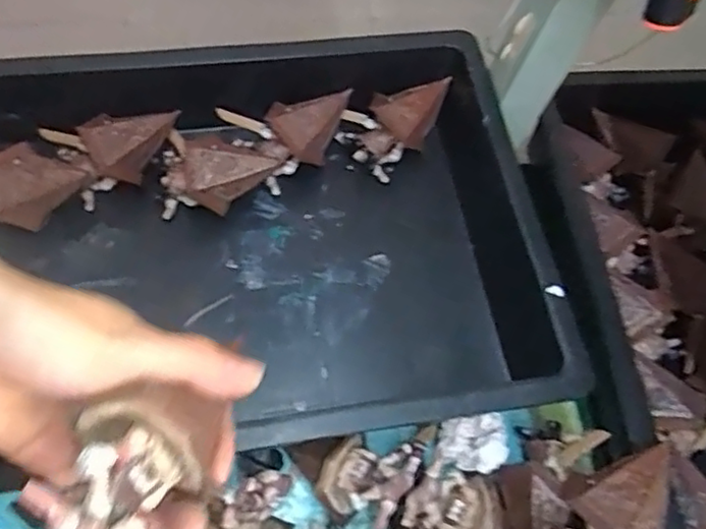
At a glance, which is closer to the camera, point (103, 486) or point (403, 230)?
point (103, 486)

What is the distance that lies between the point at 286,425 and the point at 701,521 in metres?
0.291

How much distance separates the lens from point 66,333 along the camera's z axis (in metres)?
0.239

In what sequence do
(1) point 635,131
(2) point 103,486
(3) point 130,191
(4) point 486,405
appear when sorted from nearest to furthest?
1. (2) point 103,486
2. (4) point 486,405
3. (3) point 130,191
4. (1) point 635,131

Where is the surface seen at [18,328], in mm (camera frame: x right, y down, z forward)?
(-118, 22, 233)

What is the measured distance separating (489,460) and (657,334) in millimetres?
201

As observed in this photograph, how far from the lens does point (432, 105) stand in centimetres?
56.9

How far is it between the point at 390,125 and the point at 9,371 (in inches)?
15.55

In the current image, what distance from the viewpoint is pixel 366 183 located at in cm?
58.3

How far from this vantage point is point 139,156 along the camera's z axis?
0.521 m

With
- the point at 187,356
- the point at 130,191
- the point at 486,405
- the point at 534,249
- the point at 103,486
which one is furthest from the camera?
the point at 130,191

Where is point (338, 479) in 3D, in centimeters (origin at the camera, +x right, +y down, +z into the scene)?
(-1.0, 14.3, 46.0)

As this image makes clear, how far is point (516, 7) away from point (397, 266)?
22.3cm

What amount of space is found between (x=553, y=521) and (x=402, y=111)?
32.7 cm

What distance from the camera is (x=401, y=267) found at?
56.2cm

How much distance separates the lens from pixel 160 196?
54.0cm

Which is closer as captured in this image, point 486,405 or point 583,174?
point 486,405

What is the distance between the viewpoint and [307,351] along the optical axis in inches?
20.61

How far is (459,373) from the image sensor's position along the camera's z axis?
52.9 cm

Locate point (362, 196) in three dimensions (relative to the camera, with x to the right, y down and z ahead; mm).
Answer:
(8, -60, 577)

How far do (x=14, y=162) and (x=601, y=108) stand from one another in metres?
0.513

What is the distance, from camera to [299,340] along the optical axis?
0.525m

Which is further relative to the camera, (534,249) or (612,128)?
(612,128)
